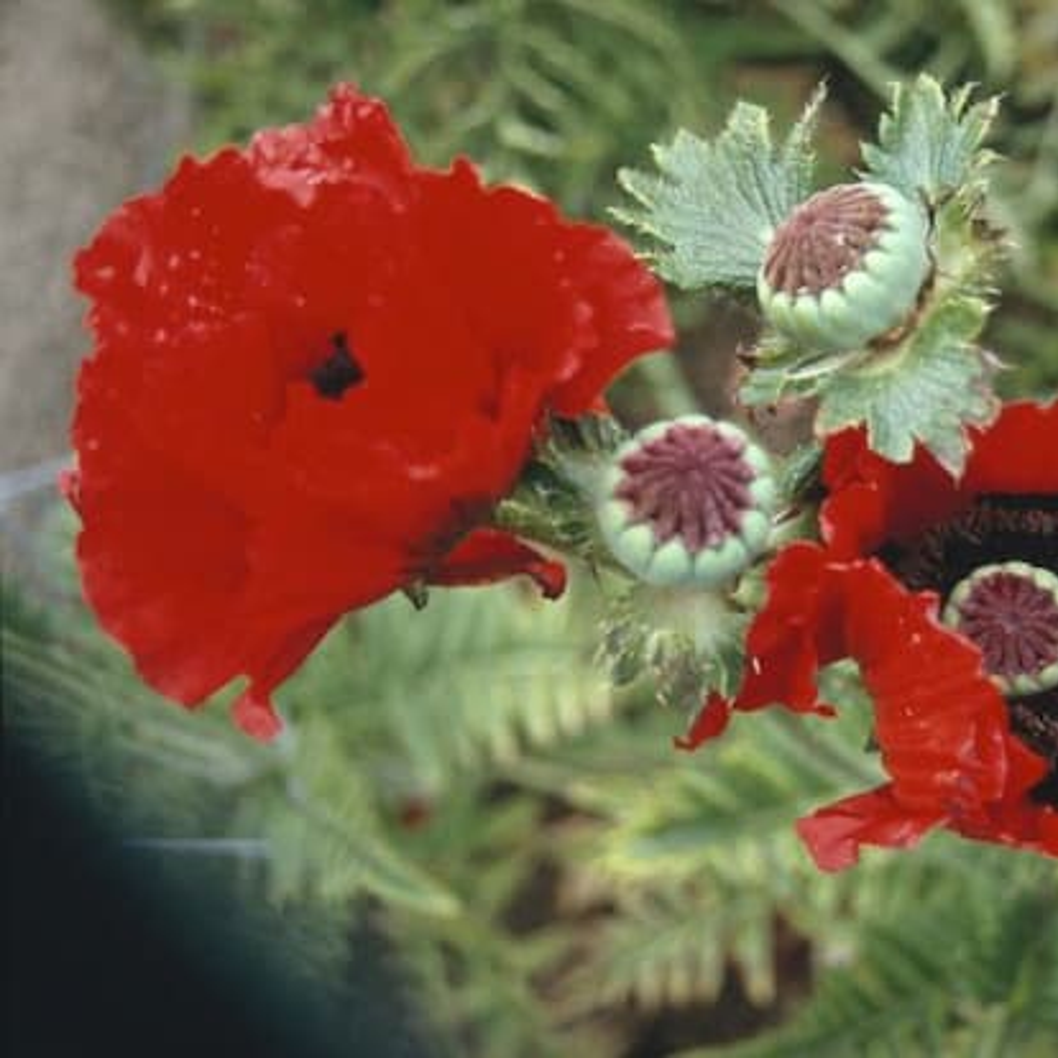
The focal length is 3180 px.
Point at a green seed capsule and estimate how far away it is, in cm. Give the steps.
Location: (688, 502)
Edges: (604, 540), (770, 463)
Apparent span = √((770 - 604)² + (540 - 463)²) = 183 px
Physical span ≈ 3.1 cm
Distance from the camera = focal length × physical span / apparent span = 3180 × 3.1 / 183 = 53.9 cm
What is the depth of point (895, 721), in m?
0.565
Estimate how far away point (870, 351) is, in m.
0.552
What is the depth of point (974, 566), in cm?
63.2
